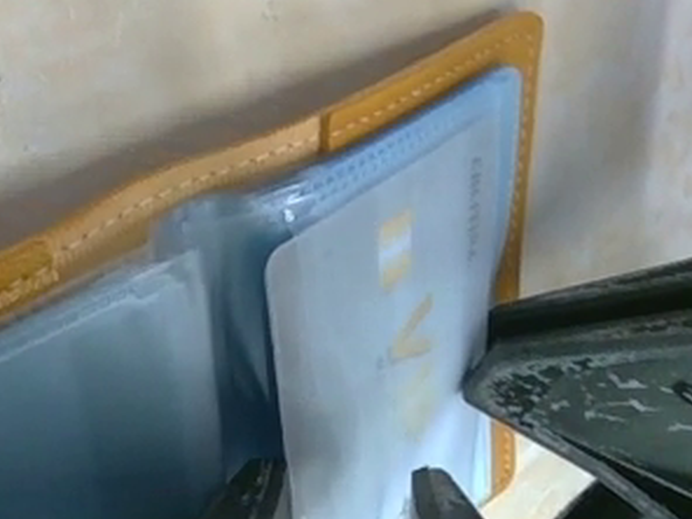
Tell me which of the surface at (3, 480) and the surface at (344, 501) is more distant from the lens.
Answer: The surface at (344, 501)
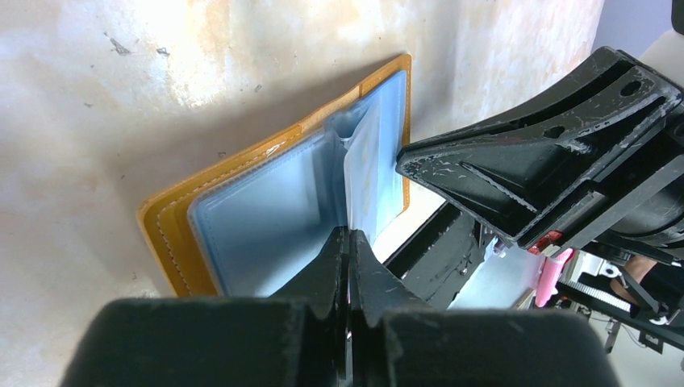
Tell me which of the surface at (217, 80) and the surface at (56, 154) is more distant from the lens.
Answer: The surface at (217, 80)
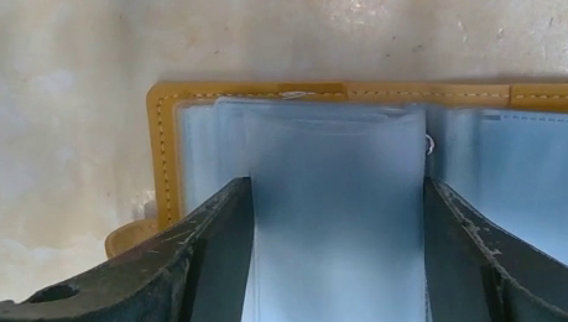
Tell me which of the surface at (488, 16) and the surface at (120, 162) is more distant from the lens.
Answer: The surface at (120, 162)
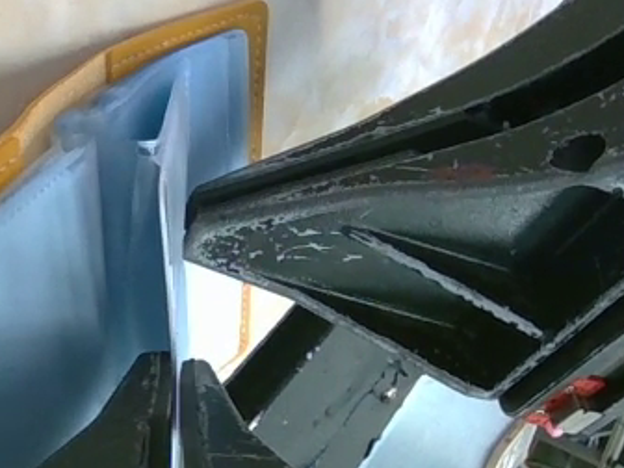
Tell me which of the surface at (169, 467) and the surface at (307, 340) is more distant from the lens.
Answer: The surface at (307, 340)
